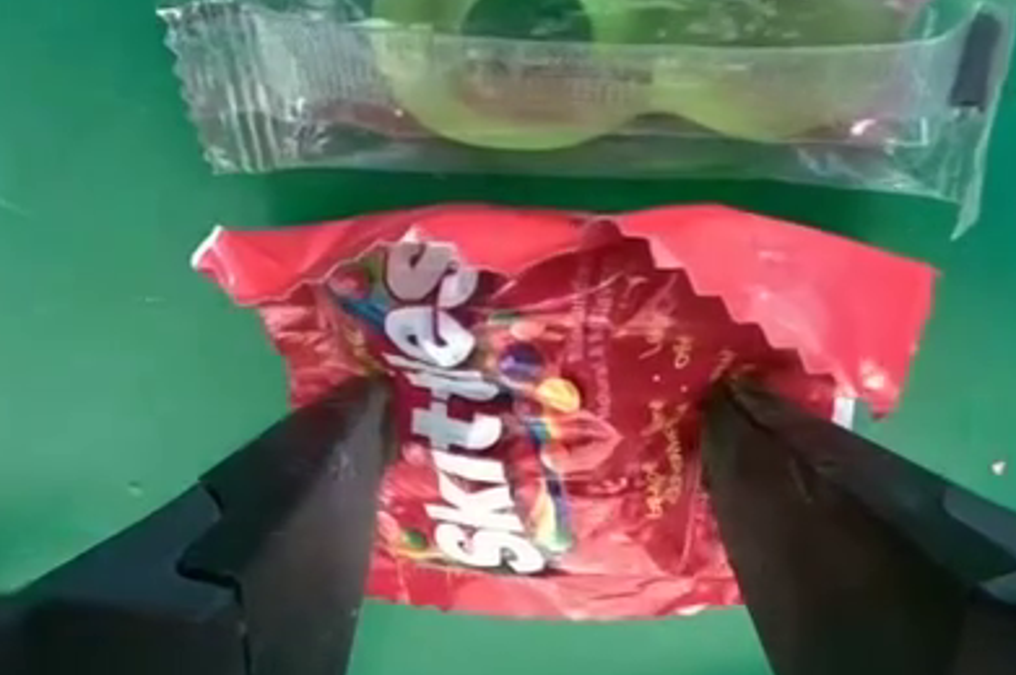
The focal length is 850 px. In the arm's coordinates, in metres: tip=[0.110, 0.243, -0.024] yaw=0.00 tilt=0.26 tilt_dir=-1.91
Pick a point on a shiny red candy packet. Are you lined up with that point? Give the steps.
Shiny red candy packet: pixel (552, 434)
Where the gripper would land: (569, 423)
Error right in the image ≈ -0.002 m
Error up in the image ≈ 0.004 m
Image right, in the arm's axes = (cos(yaw), sin(yaw)) = (cos(0.00), sin(0.00)) = (1.000, 0.000)
Image up, in the arm's axes = (-sin(yaw), cos(yaw)) = (0.000, 1.000)
Move = error right · image right + error up · image up = -0.002 · (1.000, 0.000) + 0.004 · (0.000, 1.000) = (-0.002, 0.004) m
New position = tip + move = (0.110, 0.243) + (-0.002, 0.004) = (0.108, 0.247) m
Distance to move = √((-0.002)² + 0.004²) = 0.004 m
Lined up (within 0.02 m)? 0.004 < 0.02, so yes
